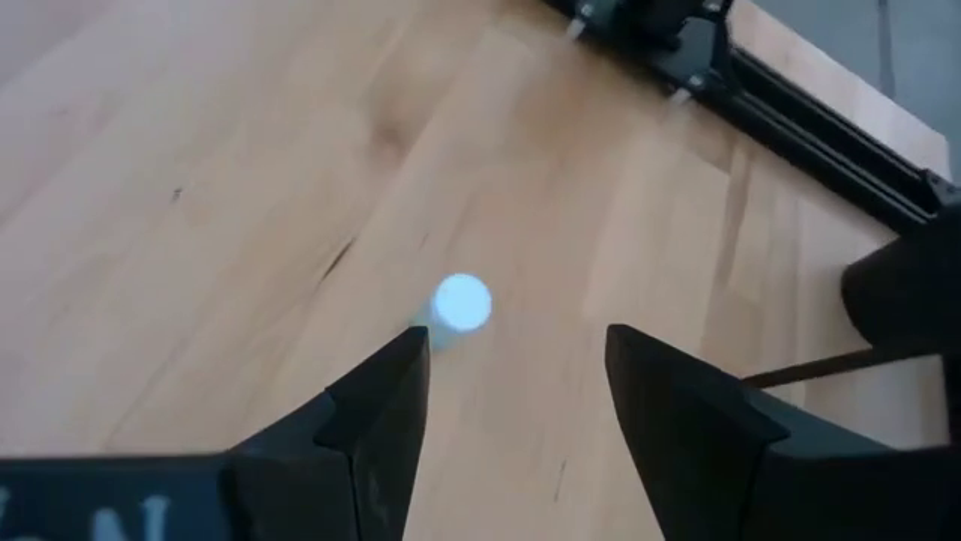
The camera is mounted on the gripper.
- Is the closest approach of the TCP's axis to the white cap within 0.02 metres? (yes/no)
= no
- How far forward is the white cap, measured from the fingertips along where the gripper points, in m? No need to be exact. Leave out the unit.
= 0.11
